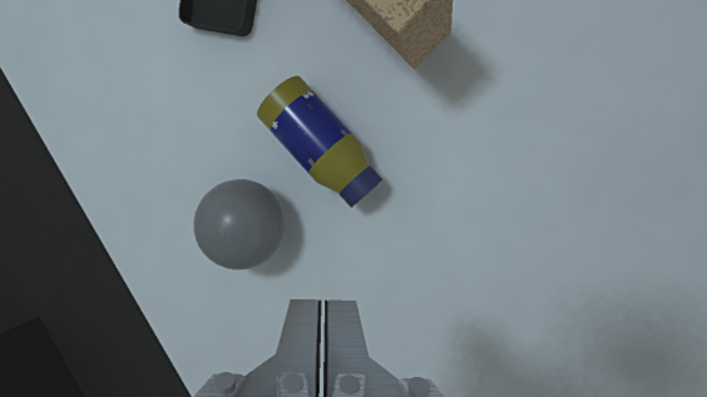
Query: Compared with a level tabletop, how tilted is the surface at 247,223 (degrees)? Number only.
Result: 37
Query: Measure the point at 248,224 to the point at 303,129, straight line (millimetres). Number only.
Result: 73
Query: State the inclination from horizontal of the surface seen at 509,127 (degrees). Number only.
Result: 0
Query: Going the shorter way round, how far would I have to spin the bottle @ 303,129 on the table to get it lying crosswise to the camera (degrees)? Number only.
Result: 47
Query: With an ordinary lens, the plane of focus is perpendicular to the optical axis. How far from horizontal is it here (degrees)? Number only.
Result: 14
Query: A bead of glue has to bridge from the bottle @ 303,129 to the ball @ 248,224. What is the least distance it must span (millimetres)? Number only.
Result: 29
